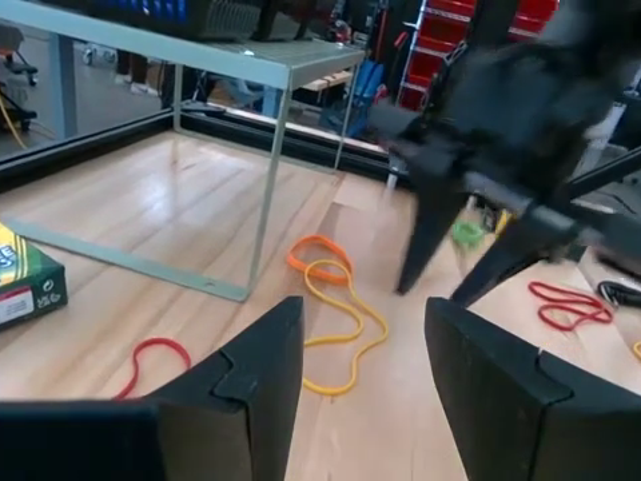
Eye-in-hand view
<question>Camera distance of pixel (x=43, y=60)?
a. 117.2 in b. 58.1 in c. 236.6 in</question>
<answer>a.</answer>
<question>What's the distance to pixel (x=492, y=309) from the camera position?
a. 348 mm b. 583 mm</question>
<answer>a.</answer>
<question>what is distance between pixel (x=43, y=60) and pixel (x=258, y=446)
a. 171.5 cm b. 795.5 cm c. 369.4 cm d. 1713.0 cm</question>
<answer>c.</answer>
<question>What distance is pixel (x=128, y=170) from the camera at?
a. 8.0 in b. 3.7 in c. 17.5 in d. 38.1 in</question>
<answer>c.</answer>
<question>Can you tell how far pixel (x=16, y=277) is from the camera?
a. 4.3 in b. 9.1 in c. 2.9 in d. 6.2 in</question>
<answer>b.</answer>
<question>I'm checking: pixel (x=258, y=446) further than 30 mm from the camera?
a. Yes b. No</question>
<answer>a.</answer>
